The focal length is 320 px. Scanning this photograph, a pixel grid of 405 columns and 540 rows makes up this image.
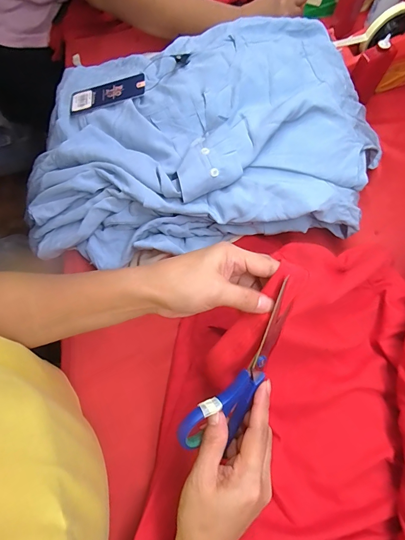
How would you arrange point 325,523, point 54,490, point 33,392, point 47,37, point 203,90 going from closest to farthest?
point 54,490 → point 33,392 → point 325,523 → point 203,90 → point 47,37

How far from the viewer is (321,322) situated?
36.9 cm

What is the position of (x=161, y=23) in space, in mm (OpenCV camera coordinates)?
(-74, -441, 560)

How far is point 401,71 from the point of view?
553mm

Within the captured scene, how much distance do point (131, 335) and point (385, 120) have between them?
22.02 inches

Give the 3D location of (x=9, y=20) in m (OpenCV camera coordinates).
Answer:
(-0.372, -0.481, 0.590)

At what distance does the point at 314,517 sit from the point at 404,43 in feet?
2.185

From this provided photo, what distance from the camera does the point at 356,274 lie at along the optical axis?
34.7 cm

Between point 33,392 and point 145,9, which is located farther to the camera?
point 145,9

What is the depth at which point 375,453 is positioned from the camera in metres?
0.363

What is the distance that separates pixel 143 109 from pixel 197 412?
39.3 centimetres

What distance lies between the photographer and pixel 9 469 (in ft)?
0.668

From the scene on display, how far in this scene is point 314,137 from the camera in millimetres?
401

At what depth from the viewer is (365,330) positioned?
1.303 feet

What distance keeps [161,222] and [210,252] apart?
15.1 centimetres

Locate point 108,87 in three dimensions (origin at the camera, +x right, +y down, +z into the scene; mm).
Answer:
(-142, -275, 469)

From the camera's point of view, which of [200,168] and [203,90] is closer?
[200,168]

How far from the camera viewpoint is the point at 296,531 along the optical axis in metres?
0.335

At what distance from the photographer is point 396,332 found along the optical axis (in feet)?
1.254

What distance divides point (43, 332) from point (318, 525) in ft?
1.121

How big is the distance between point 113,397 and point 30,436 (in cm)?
18.3

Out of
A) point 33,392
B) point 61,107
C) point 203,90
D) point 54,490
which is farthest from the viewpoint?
point 61,107

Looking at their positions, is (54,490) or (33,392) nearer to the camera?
(54,490)
